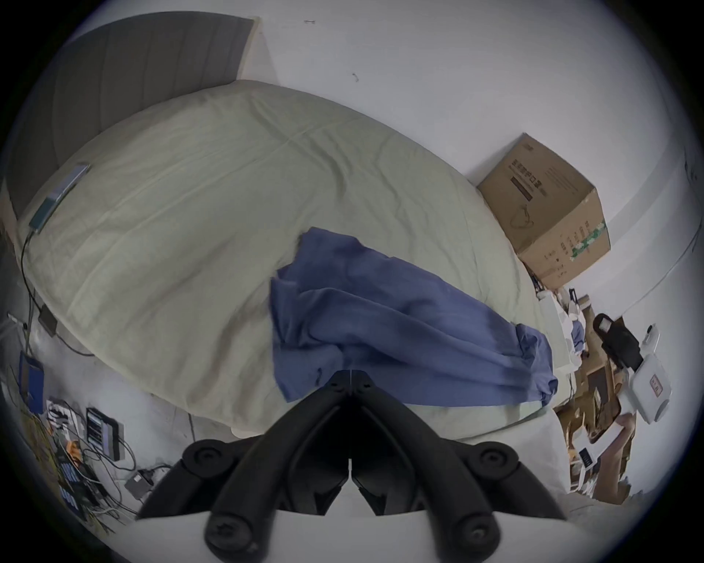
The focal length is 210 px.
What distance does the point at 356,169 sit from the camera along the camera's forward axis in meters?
0.397

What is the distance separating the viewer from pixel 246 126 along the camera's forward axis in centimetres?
33.5

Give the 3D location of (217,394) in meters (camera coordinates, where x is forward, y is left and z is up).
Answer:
(0.123, 0.104, -0.087)

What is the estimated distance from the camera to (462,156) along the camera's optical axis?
0.954 m

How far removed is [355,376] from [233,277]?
149 millimetres

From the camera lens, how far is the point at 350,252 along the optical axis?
24.8 centimetres

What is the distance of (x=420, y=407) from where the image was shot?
19.5 cm

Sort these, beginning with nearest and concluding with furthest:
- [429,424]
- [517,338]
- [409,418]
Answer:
[409,418] < [429,424] < [517,338]

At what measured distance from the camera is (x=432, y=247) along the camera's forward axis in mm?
363

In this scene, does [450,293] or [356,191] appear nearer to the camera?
[450,293]

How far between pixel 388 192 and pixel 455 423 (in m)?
0.416

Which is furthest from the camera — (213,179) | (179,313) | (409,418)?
(213,179)

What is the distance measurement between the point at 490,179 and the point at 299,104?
43.69 inches

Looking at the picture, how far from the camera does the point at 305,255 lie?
0.225 meters

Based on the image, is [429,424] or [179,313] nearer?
[179,313]

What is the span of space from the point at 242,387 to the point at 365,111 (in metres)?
1.189

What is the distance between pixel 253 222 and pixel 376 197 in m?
0.234

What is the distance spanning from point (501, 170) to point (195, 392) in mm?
1463

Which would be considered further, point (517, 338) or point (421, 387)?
point (517, 338)

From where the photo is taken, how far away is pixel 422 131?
884mm

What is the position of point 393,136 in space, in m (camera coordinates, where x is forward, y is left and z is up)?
(0.754, -0.181, 0.636)

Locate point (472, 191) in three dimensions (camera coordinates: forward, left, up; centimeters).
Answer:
(87.7, -60.5, 45.7)

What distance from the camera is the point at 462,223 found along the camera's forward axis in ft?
1.716
